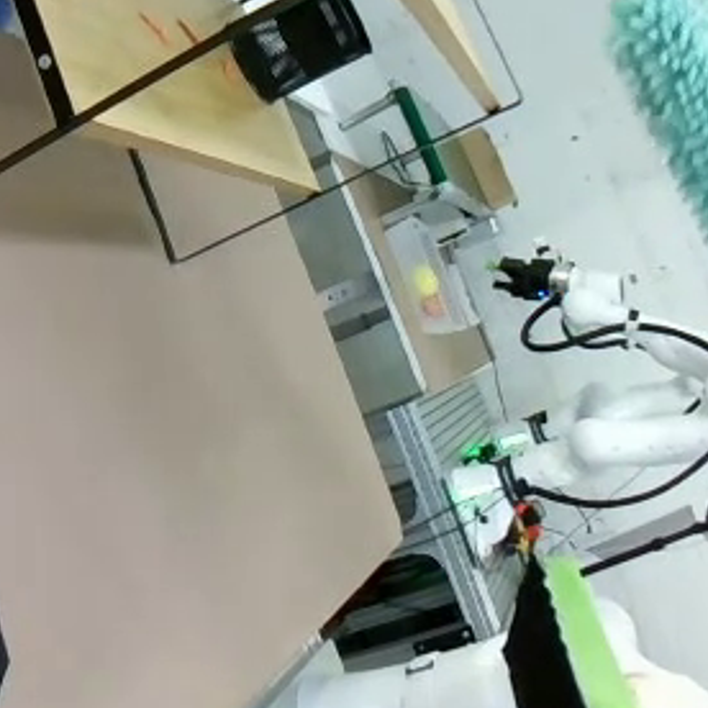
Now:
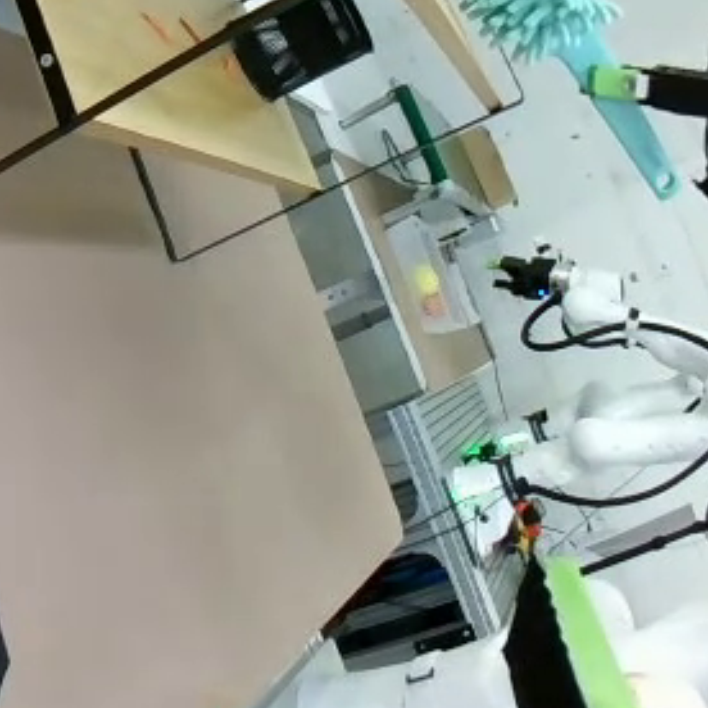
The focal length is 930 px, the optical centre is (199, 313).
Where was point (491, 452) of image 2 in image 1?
[490, 453]
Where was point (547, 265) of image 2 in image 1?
[546, 266]
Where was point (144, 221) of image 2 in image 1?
[143, 222]
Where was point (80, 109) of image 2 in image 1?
[79, 110]
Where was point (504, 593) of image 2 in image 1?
[503, 594]
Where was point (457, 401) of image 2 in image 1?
[457, 402]
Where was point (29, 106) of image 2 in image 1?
[28, 107]
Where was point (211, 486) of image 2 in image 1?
[210, 486]
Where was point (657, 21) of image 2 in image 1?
hidden
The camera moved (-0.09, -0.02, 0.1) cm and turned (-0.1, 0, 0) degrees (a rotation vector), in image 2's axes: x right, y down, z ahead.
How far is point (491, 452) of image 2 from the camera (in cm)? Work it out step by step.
Match in image 1: (490, 453)
Lens distortion: too large to triangulate
Estimated depth: about 222.7 cm
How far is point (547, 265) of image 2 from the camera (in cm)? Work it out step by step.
Match in image 1: (546, 266)
Lens distortion: too large to triangulate
Estimated depth: about 210.7 cm
